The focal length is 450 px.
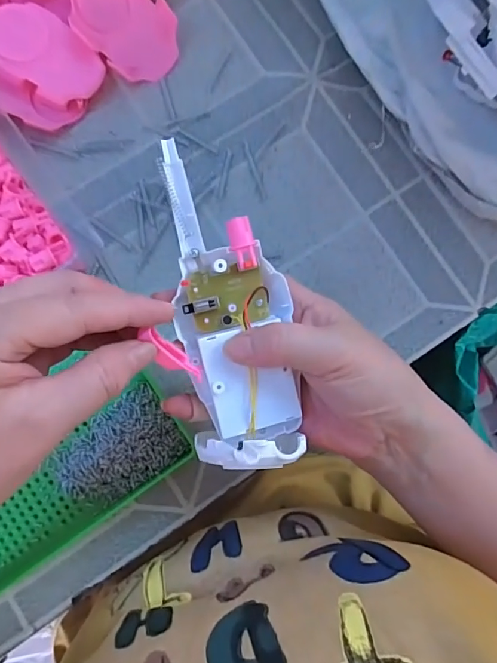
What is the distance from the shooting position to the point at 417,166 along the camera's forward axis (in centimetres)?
37.6

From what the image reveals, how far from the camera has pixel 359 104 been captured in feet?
1.24

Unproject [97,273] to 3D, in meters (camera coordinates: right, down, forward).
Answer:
(-0.119, -0.046, 0.353)

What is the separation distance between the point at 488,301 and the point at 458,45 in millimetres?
195

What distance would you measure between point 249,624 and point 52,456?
187 millimetres

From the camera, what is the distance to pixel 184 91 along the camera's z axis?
0.38 meters

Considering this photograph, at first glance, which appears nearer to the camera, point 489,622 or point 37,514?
point 489,622

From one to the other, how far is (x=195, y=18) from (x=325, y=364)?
1.096ft

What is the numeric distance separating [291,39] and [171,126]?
0.432 ft

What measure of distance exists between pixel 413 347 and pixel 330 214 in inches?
5.02

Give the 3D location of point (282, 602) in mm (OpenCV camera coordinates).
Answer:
(17, 132, 218)

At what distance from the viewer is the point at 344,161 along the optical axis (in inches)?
14.75

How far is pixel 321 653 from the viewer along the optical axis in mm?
191

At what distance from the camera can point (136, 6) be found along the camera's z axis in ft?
1.16

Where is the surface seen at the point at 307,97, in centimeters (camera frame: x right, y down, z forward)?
(4.9, -19.7, 37.6)

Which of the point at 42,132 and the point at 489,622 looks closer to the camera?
the point at 489,622

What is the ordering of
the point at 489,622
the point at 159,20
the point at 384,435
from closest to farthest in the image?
1. the point at 489,622
2. the point at 384,435
3. the point at 159,20

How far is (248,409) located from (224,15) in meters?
0.34

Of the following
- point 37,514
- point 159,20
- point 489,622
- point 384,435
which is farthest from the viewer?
point 159,20

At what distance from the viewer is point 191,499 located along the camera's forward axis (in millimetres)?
337

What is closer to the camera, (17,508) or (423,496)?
(423,496)

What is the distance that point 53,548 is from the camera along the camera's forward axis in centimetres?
32.4

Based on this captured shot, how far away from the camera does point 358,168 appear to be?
0.37 meters
